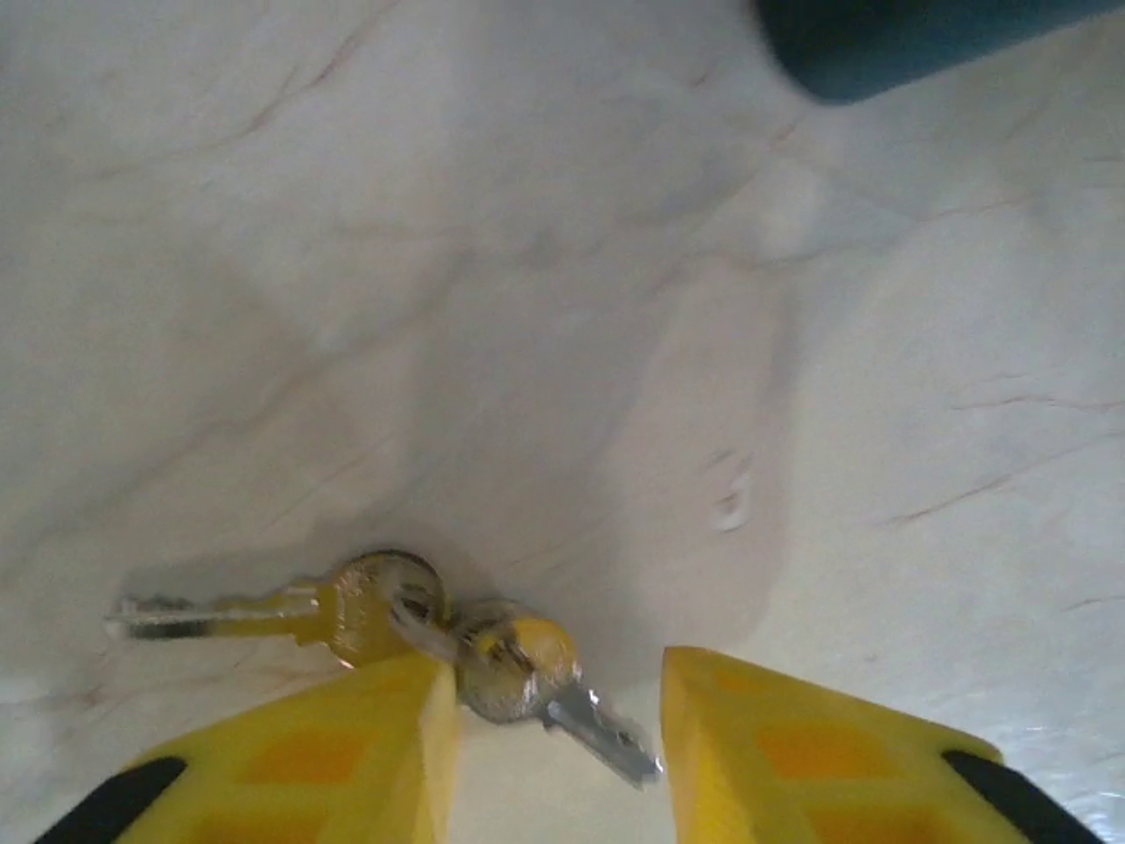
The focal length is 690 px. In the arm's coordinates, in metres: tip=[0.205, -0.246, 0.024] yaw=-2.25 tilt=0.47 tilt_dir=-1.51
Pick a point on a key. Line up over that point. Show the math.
Key: at (510, 660)
Spot straight below the gripper: (558, 685)
Offset right in the picture ≈ -0.007 m
Offset up in the picture ≈ 0.006 m
Picture right, in the arm's axes = (cos(yaw), sin(yaw)) = (cos(-2.25), sin(-2.25)) = (-0.628, -0.778)
Picture up, in the arm's axes = (-sin(yaw), cos(yaw)) = (0.778, -0.628)
Move = offset right * picture right + offset up * picture up = -0.007 * (-0.628, -0.778) + 0.006 * (0.778, -0.628) = (0.009, 0.002) m
Target = tip + move = (0.205, -0.246) + (0.009, 0.002) = (0.214, -0.244) m
Length of the move = sqrt(0.009^2 + 0.002^2) = 0.009 m
Lined up before moving (within 0.02 m)? 0.009 < 0.02, so yes
